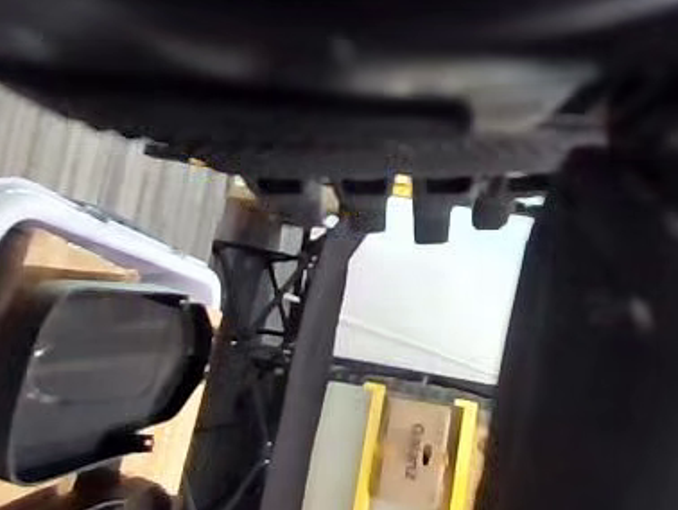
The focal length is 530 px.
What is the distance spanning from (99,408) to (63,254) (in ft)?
0.488

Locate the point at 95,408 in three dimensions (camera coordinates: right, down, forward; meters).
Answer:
(-0.220, 0.141, 0.519)

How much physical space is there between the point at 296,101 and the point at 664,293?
39mm

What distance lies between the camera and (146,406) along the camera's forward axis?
0.604 meters

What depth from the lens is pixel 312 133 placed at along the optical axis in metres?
0.064

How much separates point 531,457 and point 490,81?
0.115ft

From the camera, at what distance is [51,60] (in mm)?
54

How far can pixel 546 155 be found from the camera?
63 mm

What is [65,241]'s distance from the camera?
1.597 ft

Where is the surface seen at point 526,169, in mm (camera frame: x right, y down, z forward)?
(26, -12, 71)

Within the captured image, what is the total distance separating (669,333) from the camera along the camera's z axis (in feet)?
0.126

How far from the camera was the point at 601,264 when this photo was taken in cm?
4.3

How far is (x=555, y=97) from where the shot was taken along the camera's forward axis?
0.050 m

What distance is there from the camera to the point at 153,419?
623mm

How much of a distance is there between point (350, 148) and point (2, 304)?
16.18 inches

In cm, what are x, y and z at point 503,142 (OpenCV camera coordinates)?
(1.9, -1.3, 6.1)

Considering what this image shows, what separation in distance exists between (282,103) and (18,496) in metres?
0.504

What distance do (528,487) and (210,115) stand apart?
50 millimetres
